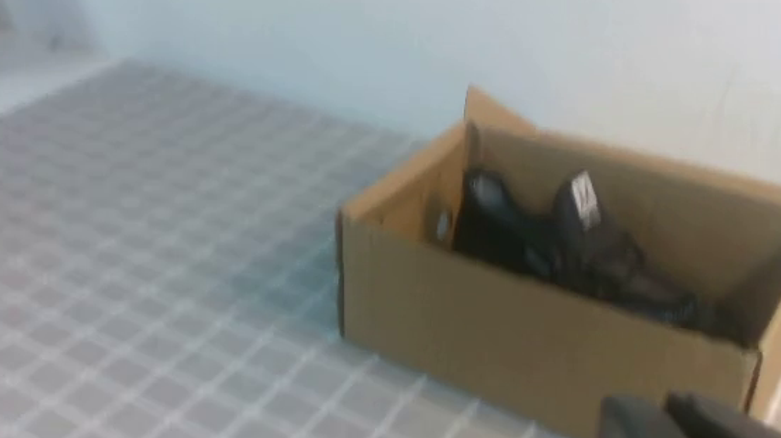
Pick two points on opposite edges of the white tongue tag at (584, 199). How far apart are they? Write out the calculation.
Real size ≈ 4.5 cm
Edge pixels: (578, 175), (593, 227)
Size in the image = √((593 − 578)² + (227 − 175)²) = 54 px
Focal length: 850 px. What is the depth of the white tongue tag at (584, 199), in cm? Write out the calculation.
Depth = focal length × real size ÷ size in the image = 850 × 4.5 ÷ 54 = 70.8 cm
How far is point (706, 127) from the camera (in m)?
0.85
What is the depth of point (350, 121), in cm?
109.8
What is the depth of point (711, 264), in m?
0.73
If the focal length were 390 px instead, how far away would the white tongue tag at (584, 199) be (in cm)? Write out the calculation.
Depth = focal length × real size ÷ size in the image = 390 × 4.5 ÷ 54 = 32.5 cm
